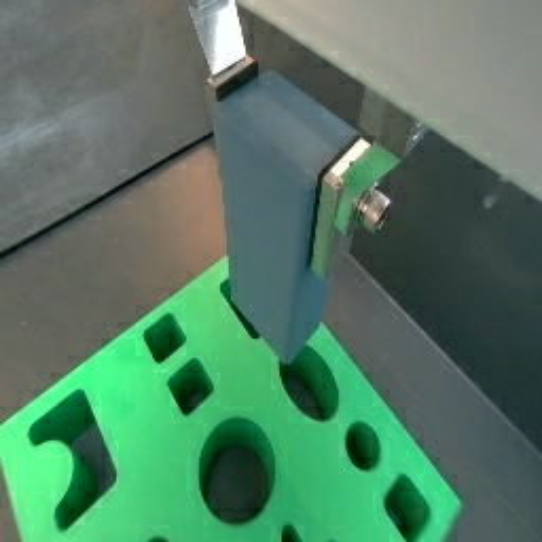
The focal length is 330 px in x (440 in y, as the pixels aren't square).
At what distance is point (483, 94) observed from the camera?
0.06 meters

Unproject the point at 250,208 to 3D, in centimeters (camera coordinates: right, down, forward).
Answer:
(-0.6, -2.0, 13.9)

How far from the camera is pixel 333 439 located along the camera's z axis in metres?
0.24

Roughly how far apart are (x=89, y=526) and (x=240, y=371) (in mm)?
121

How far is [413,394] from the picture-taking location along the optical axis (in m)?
0.31

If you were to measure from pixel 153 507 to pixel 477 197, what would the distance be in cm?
30.8

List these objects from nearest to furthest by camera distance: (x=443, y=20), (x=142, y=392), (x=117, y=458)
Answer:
(x=443, y=20), (x=117, y=458), (x=142, y=392)

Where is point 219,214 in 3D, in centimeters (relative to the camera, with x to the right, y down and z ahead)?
(-5.5, -5.1, 40.0)

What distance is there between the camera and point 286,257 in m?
0.14

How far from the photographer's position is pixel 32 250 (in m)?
0.35

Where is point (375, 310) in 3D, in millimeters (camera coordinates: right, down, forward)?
(120, 32, 356)

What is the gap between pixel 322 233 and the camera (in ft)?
0.40

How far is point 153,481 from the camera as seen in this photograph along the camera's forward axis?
0.710 ft

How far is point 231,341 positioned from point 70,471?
127mm

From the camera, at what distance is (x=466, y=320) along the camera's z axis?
1.028 ft

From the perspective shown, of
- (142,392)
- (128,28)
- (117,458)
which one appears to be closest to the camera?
(117,458)

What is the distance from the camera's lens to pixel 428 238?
318 mm

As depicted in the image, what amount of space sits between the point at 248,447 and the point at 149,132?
315mm

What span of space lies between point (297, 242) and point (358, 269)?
26.9 centimetres

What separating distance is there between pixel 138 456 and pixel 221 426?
2.28 inches

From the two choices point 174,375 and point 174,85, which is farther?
point 174,85

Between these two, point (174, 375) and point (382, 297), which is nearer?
point (174, 375)

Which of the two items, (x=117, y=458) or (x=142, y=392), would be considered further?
(x=142, y=392)
